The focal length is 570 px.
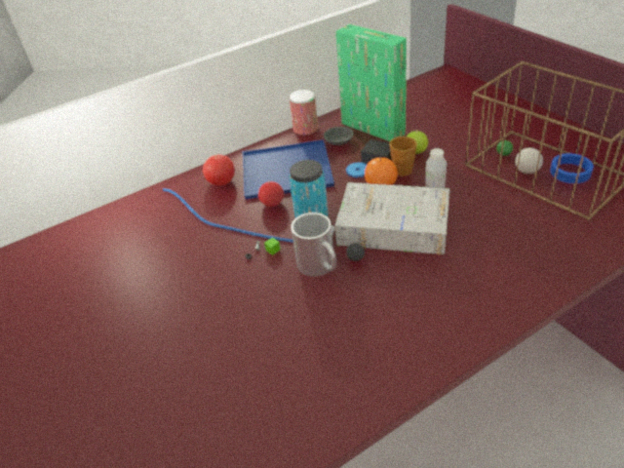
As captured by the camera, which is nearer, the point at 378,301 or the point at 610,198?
the point at 378,301

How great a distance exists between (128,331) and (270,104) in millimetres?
976

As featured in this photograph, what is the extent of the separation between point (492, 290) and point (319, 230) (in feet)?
1.241

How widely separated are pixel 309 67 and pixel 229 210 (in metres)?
0.694

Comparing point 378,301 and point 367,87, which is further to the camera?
point 367,87

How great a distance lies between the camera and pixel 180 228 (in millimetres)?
1375

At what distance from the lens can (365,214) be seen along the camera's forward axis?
4.123 feet

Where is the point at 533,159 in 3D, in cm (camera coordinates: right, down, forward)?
(53.5, -18.0, 136.4)

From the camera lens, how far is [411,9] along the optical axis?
2.412 metres

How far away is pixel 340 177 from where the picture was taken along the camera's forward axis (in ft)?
4.822

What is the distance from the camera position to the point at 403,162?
1416 millimetres

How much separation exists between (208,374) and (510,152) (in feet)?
3.083

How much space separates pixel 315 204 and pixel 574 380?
111.4 cm

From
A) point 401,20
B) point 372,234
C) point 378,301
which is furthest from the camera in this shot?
point 401,20

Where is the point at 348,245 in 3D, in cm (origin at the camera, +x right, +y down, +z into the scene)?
(8.2, 2.5, 126.9)

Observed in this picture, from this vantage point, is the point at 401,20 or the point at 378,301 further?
the point at 401,20

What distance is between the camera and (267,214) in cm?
138.6

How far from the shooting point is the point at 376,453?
1684 mm

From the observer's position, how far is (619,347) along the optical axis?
5.834 ft

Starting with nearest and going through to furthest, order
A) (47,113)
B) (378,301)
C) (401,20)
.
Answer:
(378,301) → (47,113) → (401,20)

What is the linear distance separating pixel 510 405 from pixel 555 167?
31.29 inches

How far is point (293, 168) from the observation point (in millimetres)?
1274

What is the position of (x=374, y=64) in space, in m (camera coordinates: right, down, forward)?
(0.163, -0.438, 1.462)
